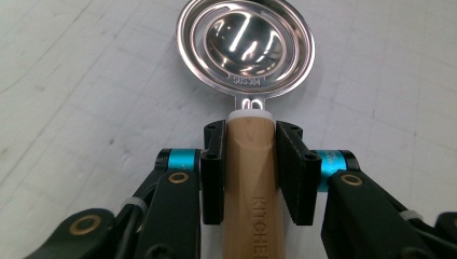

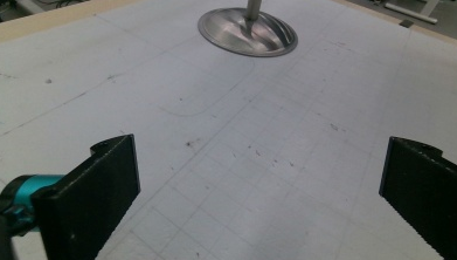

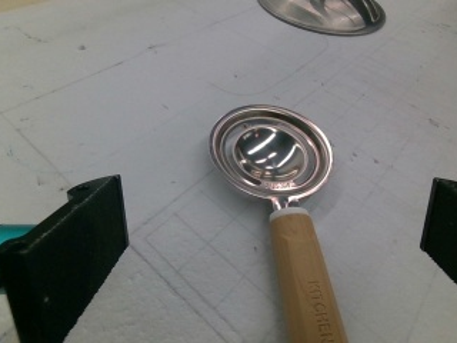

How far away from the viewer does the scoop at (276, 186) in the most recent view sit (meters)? 0.17 m
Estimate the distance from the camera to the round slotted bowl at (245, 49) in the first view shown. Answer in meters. 0.11 m
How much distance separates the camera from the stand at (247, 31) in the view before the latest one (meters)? 0.37 m
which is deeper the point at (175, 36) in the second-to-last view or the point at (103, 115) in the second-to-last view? the point at (175, 36) in the second-to-last view
